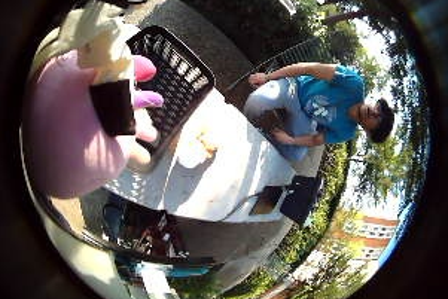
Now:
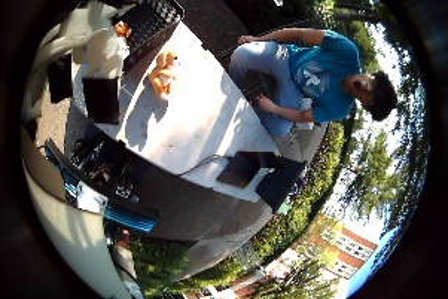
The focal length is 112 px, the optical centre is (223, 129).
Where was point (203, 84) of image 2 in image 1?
[232, 139]
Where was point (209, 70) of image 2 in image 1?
[233, 124]
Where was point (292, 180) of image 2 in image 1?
[313, 197]
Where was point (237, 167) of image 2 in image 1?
[265, 198]
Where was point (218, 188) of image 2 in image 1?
[249, 220]
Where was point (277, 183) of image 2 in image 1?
[300, 202]
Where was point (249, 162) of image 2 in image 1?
[273, 190]
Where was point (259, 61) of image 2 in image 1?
[275, 102]
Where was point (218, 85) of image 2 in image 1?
[244, 136]
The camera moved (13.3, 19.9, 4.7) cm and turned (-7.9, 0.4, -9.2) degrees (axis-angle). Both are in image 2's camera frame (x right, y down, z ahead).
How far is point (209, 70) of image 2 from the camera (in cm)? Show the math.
Match in image 1: (233, 124)
Lens distortion: too large to triangulate
Depth ≈ 50.4 cm
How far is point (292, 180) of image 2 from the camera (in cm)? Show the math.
Match in image 1: (313, 197)
Lens distortion: too large to triangulate
Depth ≈ 75.7 cm
